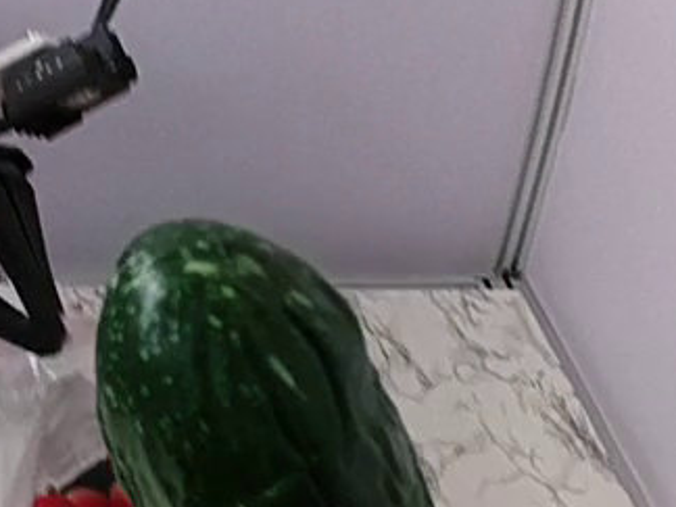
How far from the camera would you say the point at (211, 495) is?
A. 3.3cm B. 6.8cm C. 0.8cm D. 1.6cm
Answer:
B
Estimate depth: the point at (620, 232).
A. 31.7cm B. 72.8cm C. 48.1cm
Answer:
B
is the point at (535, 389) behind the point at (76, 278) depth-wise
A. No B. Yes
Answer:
A
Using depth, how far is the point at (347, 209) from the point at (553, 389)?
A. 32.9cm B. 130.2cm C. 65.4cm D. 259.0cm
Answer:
A
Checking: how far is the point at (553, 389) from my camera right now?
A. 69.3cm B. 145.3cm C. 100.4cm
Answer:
A
